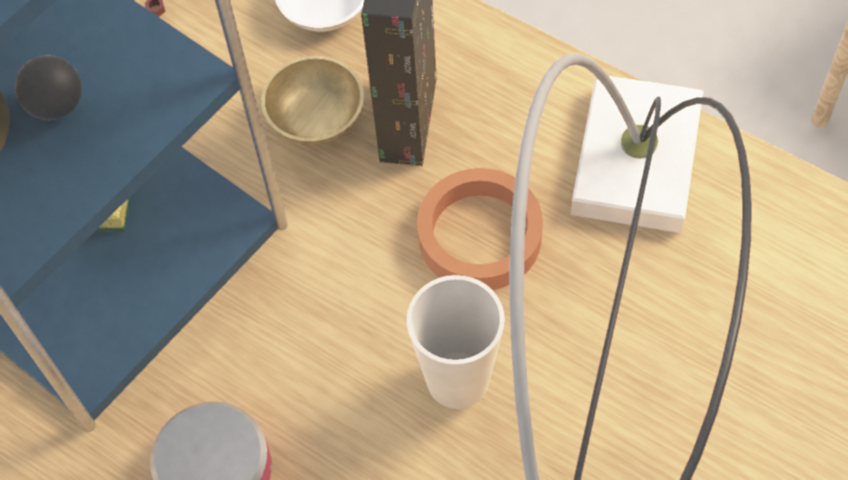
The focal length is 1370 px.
Which object lies further away from the lens, pixel (627, 42) or the bowl @ (312, 99)? Format: JSON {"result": "pixel (627, 42)"}
The box @ (400, 75) or pixel (758, 51), which one's closer? Format: JSON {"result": "box @ (400, 75)"}
Checking: how far is pixel (258, 413) from my camera right now in cm? Format: JSON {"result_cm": 104.4}
i need the depth for the cup @ (456, 334)
In cm, please. Format: JSON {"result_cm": 103.4}
What depth does the camera see pixel (281, 82) at in cm? Format: JSON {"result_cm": 116.7}
